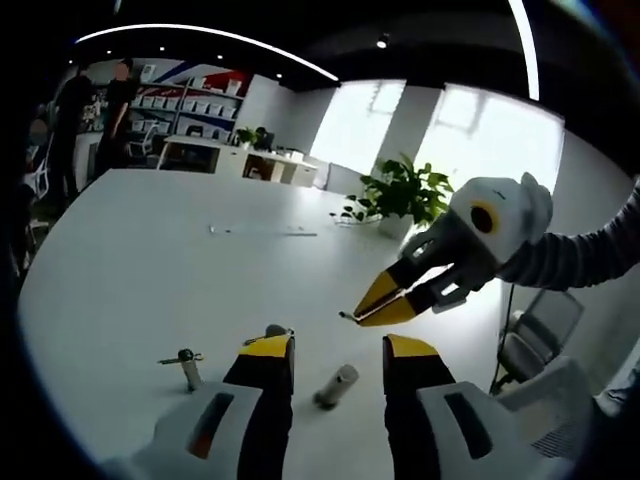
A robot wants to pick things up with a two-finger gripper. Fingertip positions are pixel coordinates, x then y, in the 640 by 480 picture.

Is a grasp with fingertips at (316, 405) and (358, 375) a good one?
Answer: Yes

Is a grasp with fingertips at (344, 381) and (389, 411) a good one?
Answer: No

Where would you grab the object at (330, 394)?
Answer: [[320, 375], [354, 399]]

